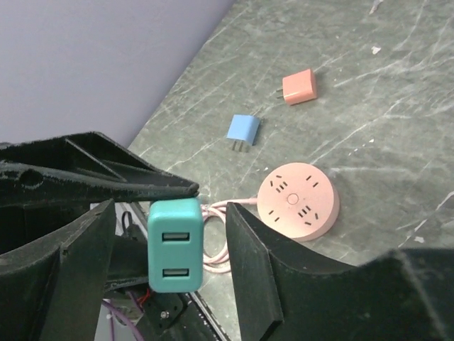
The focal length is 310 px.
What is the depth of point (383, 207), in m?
0.36
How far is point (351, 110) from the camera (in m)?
0.42
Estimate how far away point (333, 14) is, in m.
0.48
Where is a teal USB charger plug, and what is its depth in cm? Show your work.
Position in the image: (174, 223)
Opposite edges: (175, 199), (175, 292)
Apparent size = 292 - 199 = 93 px
Actual size: about 4.3 cm
Depth = focal length * actual size / apparent size = 310 * 4.3 / 93 = 14.3 cm
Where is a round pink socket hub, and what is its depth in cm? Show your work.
Position in the image: (298, 197)
Opposite edges: (263, 182), (335, 219)
Apparent size = sqrt((335 - 263)^2 + (219 - 182)^2) = 81 px
Actual size: about 10.2 cm
Depth = focal length * actual size / apparent size = 310 * 10.2 / 81 = 39.0 cm
